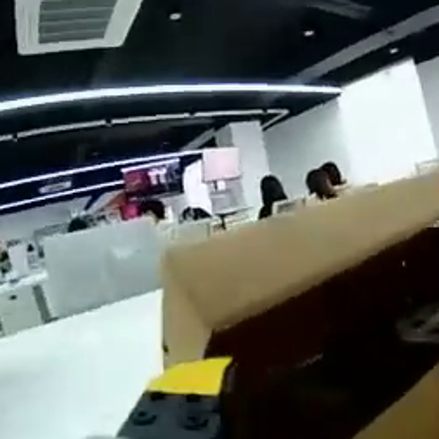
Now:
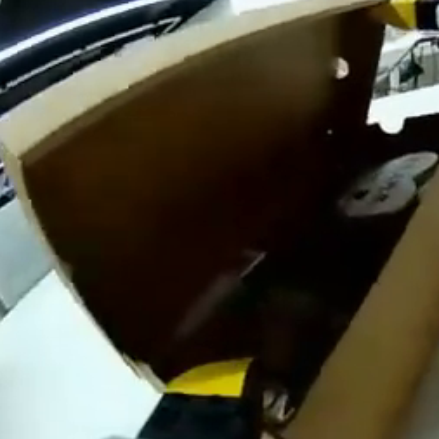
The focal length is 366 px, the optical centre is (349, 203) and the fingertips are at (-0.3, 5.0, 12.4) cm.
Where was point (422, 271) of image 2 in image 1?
out of view
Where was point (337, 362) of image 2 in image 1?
out of view
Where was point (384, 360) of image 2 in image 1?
out of view
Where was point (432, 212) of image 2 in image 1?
out of view
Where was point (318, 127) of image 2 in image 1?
[398, 258]
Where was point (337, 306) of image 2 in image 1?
[364, 407]
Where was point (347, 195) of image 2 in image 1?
[407, 321]
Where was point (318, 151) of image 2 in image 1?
[392, 280]
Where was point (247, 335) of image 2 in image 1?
[280, 415]
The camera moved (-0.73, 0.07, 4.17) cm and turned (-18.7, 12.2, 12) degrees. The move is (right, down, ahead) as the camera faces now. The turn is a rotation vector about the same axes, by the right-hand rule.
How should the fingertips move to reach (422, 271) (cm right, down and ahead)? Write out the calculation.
Match in image 1: out of view, so can't triangulate
Estimated depth ≈ 19.7 cm
Right of the camera ≈ 4.0 cm
Down from the camera ≈ 3.8 cm
Offset = (right, down, depth) - fingertips = (4.0, 3.8, 19.7) - (-0.3, 5.0, 12.4) = (4.3, -1.2, 7.3) cm
Between the fingers? no
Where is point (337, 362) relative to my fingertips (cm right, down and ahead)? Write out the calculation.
Match in image 1: out of view, so can't triangulate
Estimated depth ≈ 12.7 cm
Right of the camera ≈ -0.4 cm
Down from the camera ≈ 5.9 cm
Offset = (right, down, depth) - fingertips = (-0.4, 5.9, 12.7) - (-0.3, 5.0, 12.4) = (-0.1, 0.9, 0.3) cm
Between the fingers? yes
